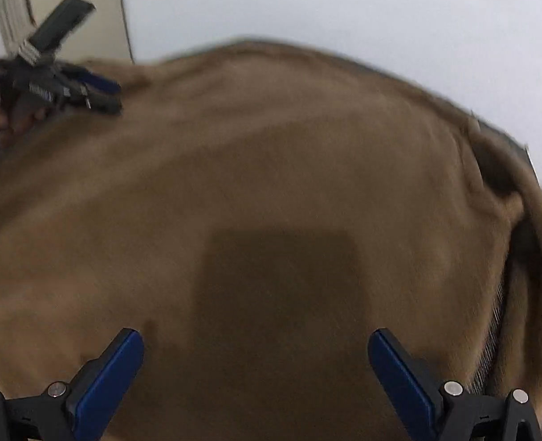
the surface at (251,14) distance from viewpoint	57.1 cm
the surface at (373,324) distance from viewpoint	12.0 cm
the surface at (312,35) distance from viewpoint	55.7 cm
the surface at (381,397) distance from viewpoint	9.7 cm
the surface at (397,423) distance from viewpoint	8.9 cm
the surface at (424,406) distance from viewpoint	5.0 cm
